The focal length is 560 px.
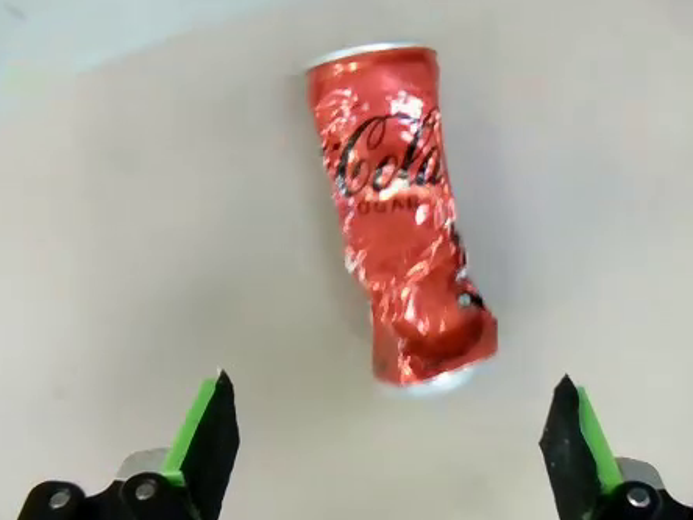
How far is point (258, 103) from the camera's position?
0.681ft

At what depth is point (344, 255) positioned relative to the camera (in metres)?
0.21

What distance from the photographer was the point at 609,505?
0.295 feet

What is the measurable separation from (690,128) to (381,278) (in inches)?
6.02

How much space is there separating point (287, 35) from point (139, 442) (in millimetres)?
177

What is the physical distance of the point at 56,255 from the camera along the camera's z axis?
0.21 meters

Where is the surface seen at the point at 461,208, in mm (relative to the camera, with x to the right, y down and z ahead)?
(45, -20, 217)

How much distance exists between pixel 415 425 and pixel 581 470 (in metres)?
0.12

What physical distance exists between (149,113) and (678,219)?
0.735 ft

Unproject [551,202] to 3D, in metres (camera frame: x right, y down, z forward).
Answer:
(0.082, -0.024, 0.216)

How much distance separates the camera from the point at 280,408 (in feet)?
0.72

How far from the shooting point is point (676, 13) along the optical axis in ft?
0.68

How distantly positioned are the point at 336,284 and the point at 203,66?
0.328ft

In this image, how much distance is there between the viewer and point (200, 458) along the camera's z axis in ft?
0.38

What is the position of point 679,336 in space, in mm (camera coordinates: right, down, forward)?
(149, 33, 220)

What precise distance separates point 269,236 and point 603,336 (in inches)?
5.67

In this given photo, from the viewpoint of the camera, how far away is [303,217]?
0.21 m

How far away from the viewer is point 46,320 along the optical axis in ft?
0.71
